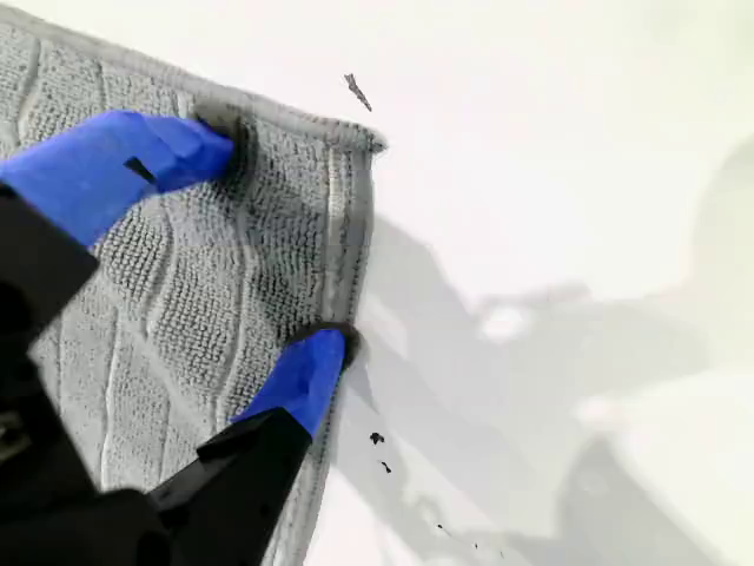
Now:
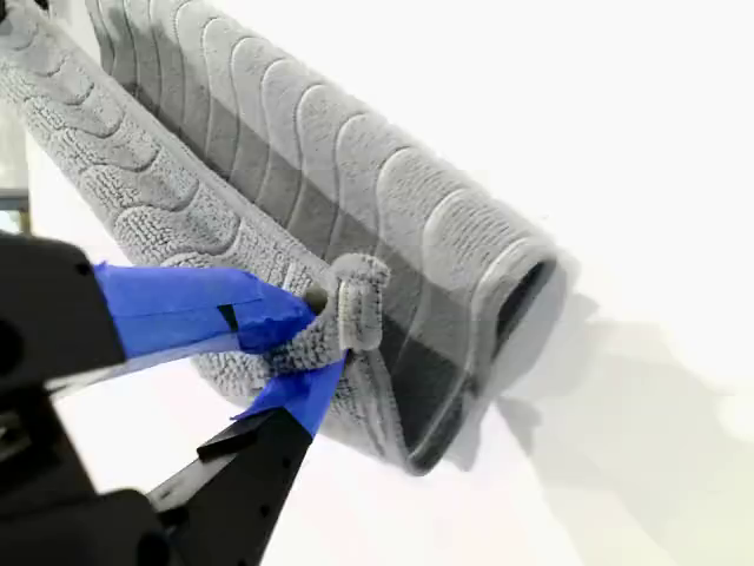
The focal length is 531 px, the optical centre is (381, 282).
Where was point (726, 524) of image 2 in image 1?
out of view
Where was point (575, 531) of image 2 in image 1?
out of view
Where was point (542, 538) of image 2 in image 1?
out of view
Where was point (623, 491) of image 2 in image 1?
out of view
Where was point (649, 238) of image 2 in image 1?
out of view
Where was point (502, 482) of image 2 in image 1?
out of view
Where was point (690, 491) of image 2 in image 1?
out of view
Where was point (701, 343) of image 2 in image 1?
out of view
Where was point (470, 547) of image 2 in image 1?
out of view
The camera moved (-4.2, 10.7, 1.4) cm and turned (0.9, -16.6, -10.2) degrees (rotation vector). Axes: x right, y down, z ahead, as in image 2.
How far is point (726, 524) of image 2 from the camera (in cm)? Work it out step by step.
In image 1: out of view, so can't triangulate
Depth by eye: about 13.4 cm
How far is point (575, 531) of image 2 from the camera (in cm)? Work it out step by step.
In image 1: out of view, so can't triangulate
Depth by eye: about 16.1 cm
